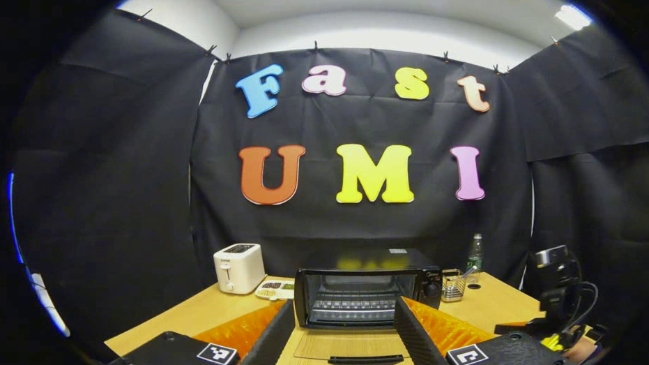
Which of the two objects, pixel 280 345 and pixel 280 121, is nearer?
pixel 280 345

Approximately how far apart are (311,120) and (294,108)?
0.430ft

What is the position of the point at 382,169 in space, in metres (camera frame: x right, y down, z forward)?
(0.271, -0.071, 1.027)

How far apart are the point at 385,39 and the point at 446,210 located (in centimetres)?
132.6

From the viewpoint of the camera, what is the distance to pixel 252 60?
1.198 metres

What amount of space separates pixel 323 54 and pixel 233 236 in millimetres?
1287

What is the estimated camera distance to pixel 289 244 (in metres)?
1.009

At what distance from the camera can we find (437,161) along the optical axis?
0.992 meters

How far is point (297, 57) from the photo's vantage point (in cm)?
119.2

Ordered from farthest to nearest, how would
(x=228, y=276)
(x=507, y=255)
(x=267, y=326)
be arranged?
(x=507, y=255), (x=228, y=276), (x=267, y=326)

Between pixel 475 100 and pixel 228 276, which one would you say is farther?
pixel 475 100

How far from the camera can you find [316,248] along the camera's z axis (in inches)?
39.01

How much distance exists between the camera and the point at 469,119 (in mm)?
1004

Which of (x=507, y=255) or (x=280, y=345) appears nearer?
(x=280, y=345)

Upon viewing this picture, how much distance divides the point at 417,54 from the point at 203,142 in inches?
54.61

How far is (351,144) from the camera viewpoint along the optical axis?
3.532ft

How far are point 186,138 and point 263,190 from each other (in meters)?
0.553

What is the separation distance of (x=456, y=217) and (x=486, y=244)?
25.4 cm

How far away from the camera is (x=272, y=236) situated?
3.361 feet

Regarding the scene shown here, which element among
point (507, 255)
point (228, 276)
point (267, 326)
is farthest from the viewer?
point (507, 255)

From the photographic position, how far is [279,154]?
1.112 metres

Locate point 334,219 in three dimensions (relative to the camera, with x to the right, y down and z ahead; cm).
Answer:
(4.4, 19.2, 101.1)

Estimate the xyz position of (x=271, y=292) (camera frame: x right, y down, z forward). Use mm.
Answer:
(-201, 434, 691)
